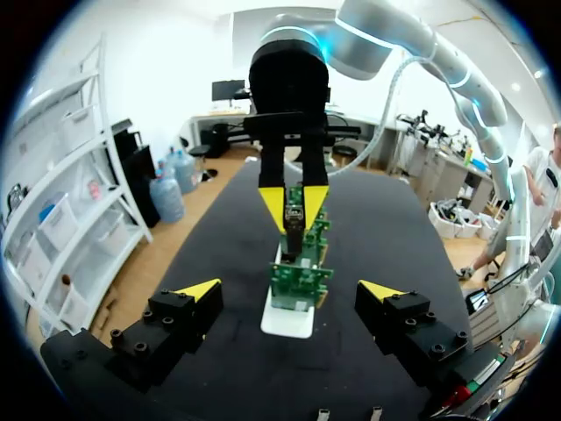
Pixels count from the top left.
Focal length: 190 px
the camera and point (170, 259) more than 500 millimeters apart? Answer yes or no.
yes
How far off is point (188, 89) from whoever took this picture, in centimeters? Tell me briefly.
The distance from the camera to point (188, 89) is 182.8 centimeters.
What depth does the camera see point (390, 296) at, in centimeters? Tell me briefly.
Point (390, 296) is at a depth of 7.0 centimeters.
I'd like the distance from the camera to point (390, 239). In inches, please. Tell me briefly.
The camera sees point (390, 239) at a depth of 16.5 inches.
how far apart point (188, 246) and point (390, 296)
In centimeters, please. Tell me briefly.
The straight-line distance between point (188, 246) and point (390, 296) is 41.3 centimeters.
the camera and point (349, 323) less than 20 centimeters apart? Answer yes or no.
no
